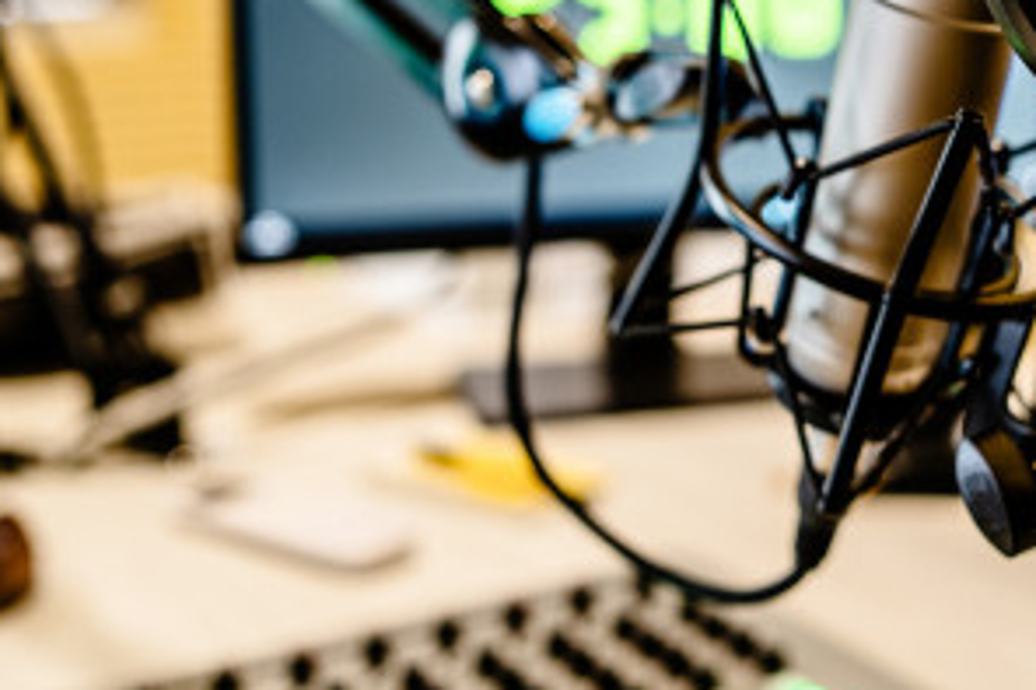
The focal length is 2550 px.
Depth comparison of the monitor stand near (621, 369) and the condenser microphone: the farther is the monitor stand.
